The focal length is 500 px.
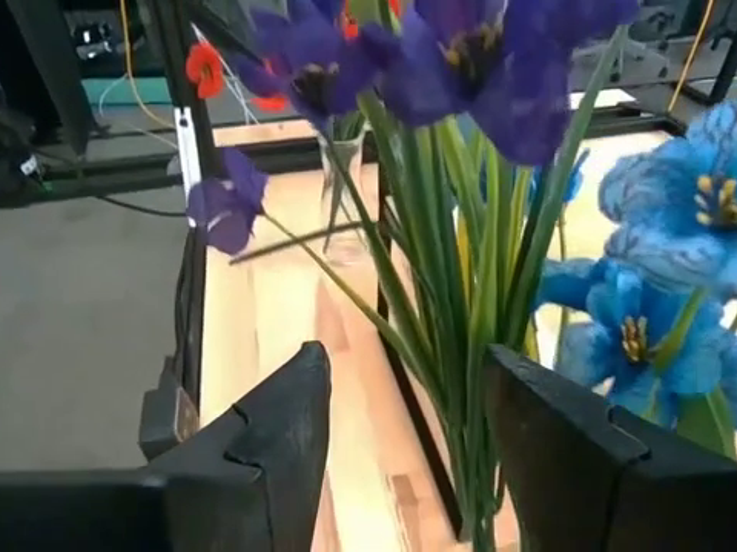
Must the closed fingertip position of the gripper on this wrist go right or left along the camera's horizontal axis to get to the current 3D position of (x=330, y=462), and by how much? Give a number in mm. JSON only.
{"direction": "left", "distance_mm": 38}

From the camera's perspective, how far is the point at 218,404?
409 millimetres

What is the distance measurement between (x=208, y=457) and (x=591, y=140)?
855 millimetres

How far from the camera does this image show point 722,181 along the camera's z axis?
80 mm

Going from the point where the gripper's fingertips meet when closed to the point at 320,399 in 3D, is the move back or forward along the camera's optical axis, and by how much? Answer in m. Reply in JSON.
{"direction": "back", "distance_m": 0.021}

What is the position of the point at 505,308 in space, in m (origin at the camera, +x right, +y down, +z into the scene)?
(0.037, 0.009, 0.132)

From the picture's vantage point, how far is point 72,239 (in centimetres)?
195.4

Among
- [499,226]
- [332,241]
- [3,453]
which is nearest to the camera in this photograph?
[499,226]

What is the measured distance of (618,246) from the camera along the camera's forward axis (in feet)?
0.270

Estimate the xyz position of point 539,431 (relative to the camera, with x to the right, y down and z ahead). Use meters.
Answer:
(0.027, 0.025, 0.078)

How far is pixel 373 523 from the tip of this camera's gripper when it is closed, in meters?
0.270

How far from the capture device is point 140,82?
313.3 cm

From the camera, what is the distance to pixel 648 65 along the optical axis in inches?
129.84

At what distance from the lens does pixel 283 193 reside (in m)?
0.675

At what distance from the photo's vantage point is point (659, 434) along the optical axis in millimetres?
65

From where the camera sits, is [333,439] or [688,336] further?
[333,439]

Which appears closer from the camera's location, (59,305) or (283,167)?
(283,167)

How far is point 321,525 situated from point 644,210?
31.7 centimetres

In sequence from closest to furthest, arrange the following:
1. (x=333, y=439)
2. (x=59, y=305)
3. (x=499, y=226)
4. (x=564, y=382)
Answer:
(x=564, y=382) < (x=499, y=226) < (x=333, y=439) < (x=59, y=305)

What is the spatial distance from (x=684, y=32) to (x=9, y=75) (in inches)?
154.90

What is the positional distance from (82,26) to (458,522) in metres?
3.480

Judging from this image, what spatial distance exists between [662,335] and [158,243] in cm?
203.6

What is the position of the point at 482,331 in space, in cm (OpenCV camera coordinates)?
(3.0, 1.5, 13.1)

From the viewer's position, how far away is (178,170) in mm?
660

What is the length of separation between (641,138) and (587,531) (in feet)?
2.851

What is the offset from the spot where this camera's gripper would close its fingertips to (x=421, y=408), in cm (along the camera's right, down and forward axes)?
(3.3, 9.0, 29.8)
